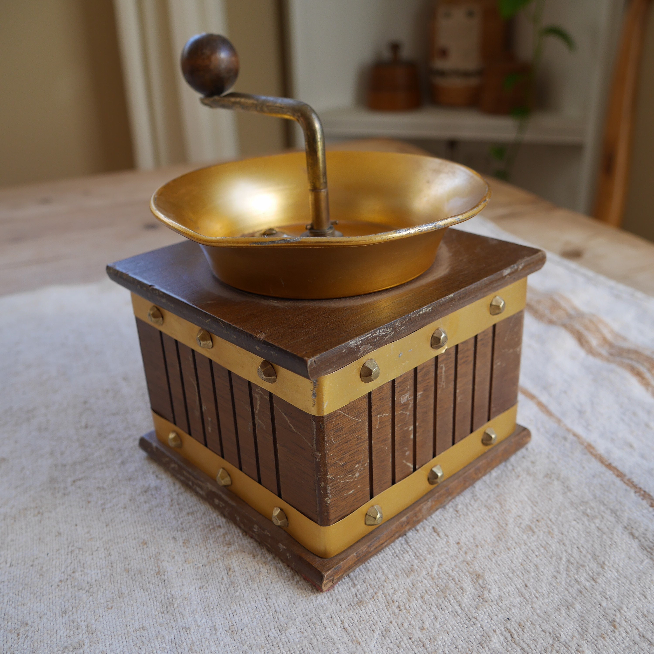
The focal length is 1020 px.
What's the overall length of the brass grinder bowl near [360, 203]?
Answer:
About 5.1 inches.
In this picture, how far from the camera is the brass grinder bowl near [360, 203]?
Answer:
Looks like 17.3 inches.
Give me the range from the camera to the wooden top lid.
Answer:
14.3 inches, roughly.
